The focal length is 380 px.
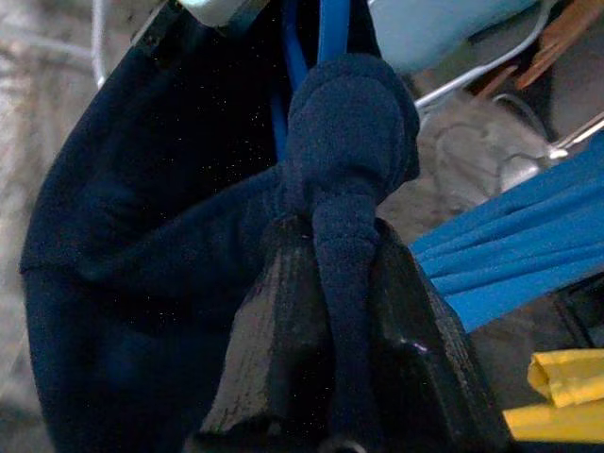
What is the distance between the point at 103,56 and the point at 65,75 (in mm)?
167

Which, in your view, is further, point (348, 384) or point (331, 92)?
point (331, 92)

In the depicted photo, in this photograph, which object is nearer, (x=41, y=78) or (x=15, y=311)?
(x=15, y=311)

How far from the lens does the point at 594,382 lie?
0.489 m

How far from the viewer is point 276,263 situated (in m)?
0.067

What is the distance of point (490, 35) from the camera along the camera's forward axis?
918 mm

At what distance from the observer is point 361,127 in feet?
0.258

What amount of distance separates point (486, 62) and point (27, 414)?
118.7 cm

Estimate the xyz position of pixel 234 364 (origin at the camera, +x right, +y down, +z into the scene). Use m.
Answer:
(-0.010, 0.021, 0.057)

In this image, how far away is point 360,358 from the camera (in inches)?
2.43

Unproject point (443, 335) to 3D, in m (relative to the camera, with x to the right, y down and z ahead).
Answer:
(0.021, 0.017, 0.057)

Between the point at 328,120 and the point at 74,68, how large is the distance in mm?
1208

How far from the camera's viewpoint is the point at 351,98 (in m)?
0.081

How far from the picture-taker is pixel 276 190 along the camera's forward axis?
102 mm

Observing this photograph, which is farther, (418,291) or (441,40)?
(441,40)

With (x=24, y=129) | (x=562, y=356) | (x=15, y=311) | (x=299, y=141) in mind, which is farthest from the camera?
(x=24, y=129)

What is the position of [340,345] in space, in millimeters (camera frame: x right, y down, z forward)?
(6, 20, 62)

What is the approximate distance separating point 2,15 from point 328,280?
4.462 ft

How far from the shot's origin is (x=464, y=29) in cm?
91.0

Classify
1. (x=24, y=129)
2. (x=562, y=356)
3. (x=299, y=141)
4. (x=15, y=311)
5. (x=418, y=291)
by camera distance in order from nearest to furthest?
(x=418, y=291)
(x=299, y=141)
(x=562, y=356)
(x=15, y=311)
(x=24, y=129)

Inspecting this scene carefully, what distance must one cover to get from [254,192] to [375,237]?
4.6cm

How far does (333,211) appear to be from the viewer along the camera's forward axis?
2.80 inches

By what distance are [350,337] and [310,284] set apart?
11mm
